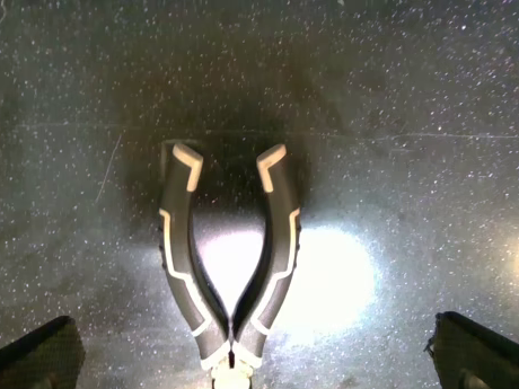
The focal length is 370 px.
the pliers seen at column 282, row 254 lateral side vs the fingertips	Right.
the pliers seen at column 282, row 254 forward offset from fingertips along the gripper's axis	5.5 centimetres.
